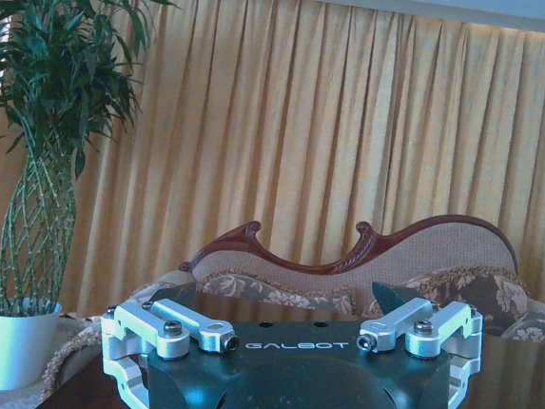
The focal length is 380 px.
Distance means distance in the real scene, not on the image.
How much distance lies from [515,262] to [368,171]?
93.2 cm

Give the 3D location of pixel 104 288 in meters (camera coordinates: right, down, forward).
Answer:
(-1.109, 0.554, 2.440)

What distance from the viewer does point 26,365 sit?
1.69 metres

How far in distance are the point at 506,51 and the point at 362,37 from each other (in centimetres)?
96.1

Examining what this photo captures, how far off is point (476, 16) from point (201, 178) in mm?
2041

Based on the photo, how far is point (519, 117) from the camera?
2.47 metres

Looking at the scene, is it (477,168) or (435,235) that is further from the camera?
(477,168)

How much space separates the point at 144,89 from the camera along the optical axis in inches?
95.44

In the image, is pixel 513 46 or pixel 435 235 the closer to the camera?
pixel 435 235

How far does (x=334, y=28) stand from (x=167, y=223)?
1679 mm

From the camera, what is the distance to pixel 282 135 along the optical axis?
2.43 metres

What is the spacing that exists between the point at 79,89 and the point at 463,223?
1.97 m

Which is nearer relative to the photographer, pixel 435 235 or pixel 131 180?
pixel 435 235

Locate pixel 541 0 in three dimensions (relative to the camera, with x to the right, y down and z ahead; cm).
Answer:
(142.5, -108.2, 199.4)

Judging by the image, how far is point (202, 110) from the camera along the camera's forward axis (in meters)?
2.43

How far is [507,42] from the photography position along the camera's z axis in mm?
2472

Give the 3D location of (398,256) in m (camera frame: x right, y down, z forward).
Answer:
(0.626, 0.258, 1.881)

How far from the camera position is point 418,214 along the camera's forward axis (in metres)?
2.48

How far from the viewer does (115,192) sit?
244.5 centimetres

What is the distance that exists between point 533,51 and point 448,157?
2.958ft

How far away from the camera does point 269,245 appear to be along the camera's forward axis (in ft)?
7.98
